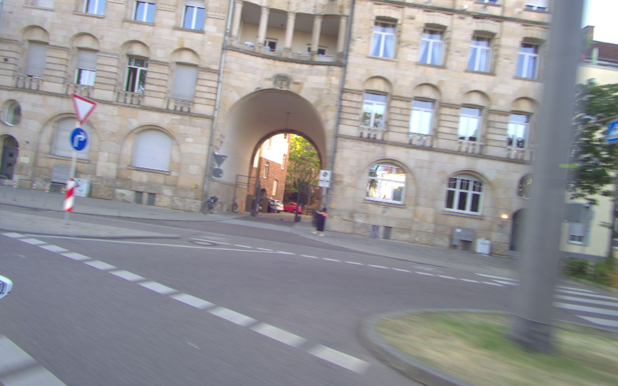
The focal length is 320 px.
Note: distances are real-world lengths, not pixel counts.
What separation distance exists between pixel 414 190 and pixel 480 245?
482 cm

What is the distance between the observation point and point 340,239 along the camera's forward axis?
1573cm

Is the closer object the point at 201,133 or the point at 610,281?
the point at 610,281

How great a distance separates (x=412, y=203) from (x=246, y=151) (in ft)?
50.1

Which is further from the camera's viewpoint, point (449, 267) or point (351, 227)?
point (351, 227)

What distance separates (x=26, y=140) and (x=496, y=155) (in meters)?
27.5

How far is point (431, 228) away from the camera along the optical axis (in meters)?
18.6

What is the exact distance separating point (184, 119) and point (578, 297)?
757 inches

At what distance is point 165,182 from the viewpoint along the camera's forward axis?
61.4 ft

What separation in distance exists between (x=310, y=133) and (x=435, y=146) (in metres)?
12.6

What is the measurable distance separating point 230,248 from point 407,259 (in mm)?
6672

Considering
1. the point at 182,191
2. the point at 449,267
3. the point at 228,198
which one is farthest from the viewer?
the point at 228,198

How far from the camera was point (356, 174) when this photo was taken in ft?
61.2

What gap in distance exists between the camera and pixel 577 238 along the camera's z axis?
19.1 m

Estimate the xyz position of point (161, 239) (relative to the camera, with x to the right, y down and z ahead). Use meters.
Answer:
(-3.81, 0.93, 8.10)

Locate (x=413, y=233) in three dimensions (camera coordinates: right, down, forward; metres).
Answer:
(6.04, 1.79, 18.63)

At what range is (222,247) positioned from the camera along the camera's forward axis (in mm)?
8428

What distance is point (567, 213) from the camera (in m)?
3.64

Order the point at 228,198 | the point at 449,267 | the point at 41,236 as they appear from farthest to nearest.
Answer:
the point at 228,198 → the point at 449,267 → the point at 41,236

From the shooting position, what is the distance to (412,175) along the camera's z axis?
18.9 metres

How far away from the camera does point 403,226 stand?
18.8 meters

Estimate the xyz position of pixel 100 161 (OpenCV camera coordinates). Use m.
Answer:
(-12.17, -2.26, 18.44)

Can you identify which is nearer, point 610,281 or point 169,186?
point 610,281
